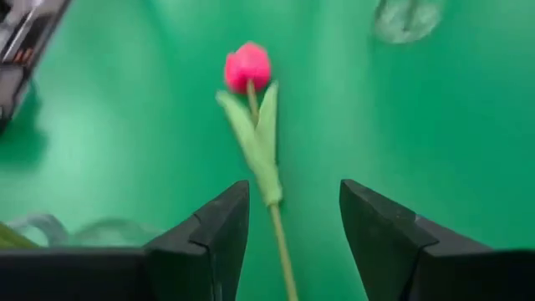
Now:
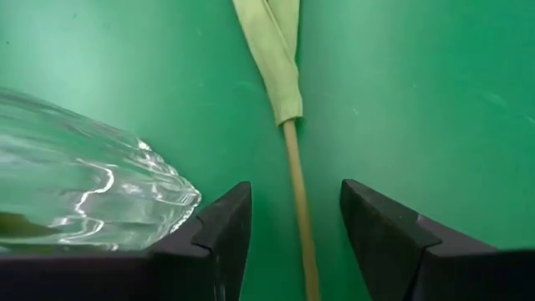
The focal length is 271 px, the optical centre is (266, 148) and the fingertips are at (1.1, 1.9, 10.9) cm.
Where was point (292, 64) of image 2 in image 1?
[274, 166]
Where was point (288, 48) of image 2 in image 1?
[270, 156]
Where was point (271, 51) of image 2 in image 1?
[261, 161]
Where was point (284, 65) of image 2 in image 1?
[269, 168]
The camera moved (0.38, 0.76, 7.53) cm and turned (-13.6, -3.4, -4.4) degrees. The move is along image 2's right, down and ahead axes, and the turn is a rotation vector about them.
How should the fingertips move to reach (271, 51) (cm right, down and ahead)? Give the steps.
Same point in image 1: (261, 161)
Lens distortion: small
With the camera's turn undone = (261, 161) rotated by (13.6, 3.4, 4.4) degrees = (279, 96)
Shift in y = 96 - 51 = 45 px
Pixels from centre = 96 - 148 = -52 px
Depth = (focal length × move down - pixels from centre × move ahead) / shift = (271 × 0.76 - (-52) × 7.53) / 45 = (205.96 - (-391.56)) / 45 = 597.52 / 45 = 13.3 cm
Right of the camera = (x - centre x) × depth / focal length = (271 - 266) × 13.3 / 271 = 0.2 cm
Down from the camera = (y - centre y) × depth / focal length = (51 - 148) × 13.3 / 271 = -4.8 cm
Offset = (right, down, depth) - fingertips = (0.2, -4.8, 13.3) - (1.1, 1.9, 10.9) = (-0.9, -6.7, 2.4) cm
Between the fingers? no
